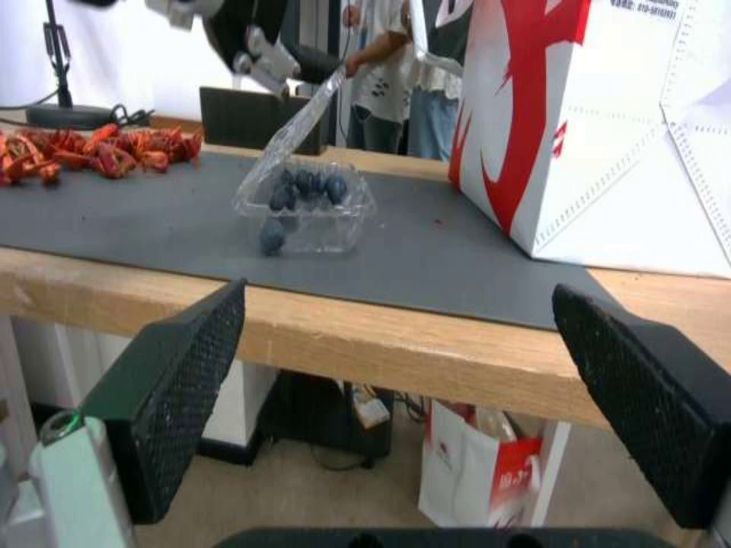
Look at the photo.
takeout bag pixel:
[593, 115]
